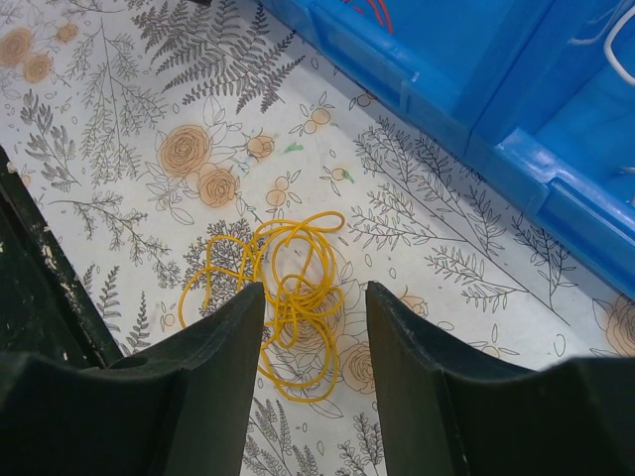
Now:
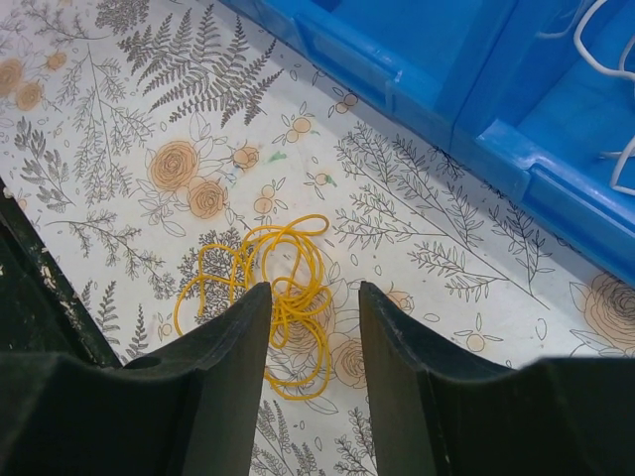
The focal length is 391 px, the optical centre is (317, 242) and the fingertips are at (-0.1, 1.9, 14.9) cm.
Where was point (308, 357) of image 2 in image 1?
[314, 358]
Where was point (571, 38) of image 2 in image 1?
[600, 45]
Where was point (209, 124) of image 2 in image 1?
[224, 109]
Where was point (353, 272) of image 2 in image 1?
[367, 273]
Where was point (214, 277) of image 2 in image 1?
[221, 269]
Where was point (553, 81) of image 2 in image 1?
[576, 89]
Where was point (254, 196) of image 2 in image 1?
[267, 188]
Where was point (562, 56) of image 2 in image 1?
[588, 63]
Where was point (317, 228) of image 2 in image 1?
[332, 225]
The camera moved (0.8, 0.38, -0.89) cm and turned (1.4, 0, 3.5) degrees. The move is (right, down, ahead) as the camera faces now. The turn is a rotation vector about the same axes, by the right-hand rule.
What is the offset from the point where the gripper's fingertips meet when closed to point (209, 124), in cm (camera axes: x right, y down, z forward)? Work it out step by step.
Same point in image 1: (224, 109)
Lens distortion: small
Corrected for the turn = (224, 109) rotated by (-1.4, 0, -3.5) degrees = (217, 125)
Parallax in x = 217 - 209 = 8 px, too small to triangulate
Estimated depth ≈ 28.3 cm
Right of the camera = (x - centre x) · depth / focal length = (209 - 317) · 28.3 / 391 = -7.8 cm
Down from the camera = (y - centre y) · depth / focal length = (124 - 242) · 28.3 / 391 = -8.5 cm
From the fingertips = (right, down, depth) - fingertips = (-7.8, -8.5, 28.3) - (-0.1, 1.9, 14.9) = (-7.7, -10.4, 13.4) cm
Would closing now pinch that exact spot? no
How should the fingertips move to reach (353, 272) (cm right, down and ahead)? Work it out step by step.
Same point in image 1: (367, 273)
Lens distortion: small
Corrected for the turn = (367, 273) rotated by (-1.4, 0, -3.5) degrees = (369, 280)
Parallax in x = 369 - 353 = 16 px
Pixels from centre = 369 - 317 = 52 px
Depth = (focal length · move right - pixels from centre · move ahead) / parallax = (391 · 0.8 - 52 · (-0.89)) / 16 = (312.8 - (-46.28)) / 16 = 359.08 / 16 = 22.4 cm
Right of the camera = (x - centre x) · depth / focal length = (353 - 317) · 22.4 / 391 = 2.1 cm
Down from the camera = (y - centre y) · depth / focal length = (272 - 242) · 22.4 / 391 = 1.7 cm
From the fingertips = (right, down, depth) - fingertips = (2.1, 1.7, 22.4) - (-0.1, 1.9, 14.9) = (2.2, -0.2, 7.5) cm
Would closing now pinch that exact spot? no
